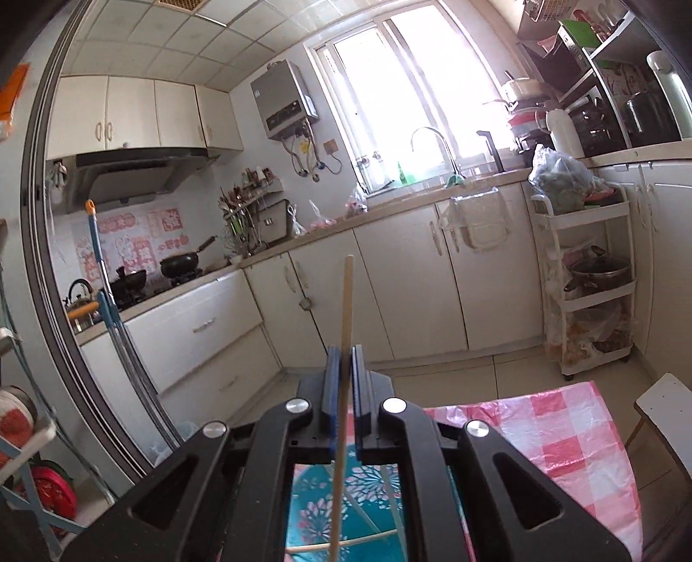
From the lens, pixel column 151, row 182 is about 1.27 m away.
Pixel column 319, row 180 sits 1.66 m from the camera.
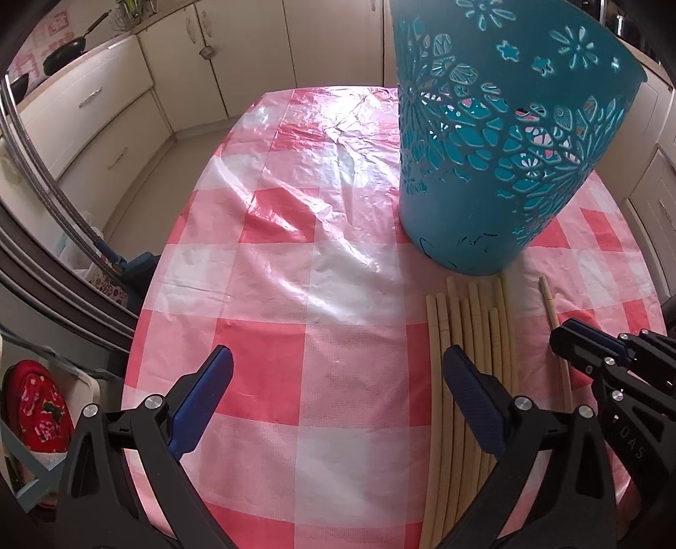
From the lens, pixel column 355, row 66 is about 0.80 m away.
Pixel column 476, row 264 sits 0.14 m from the camera.
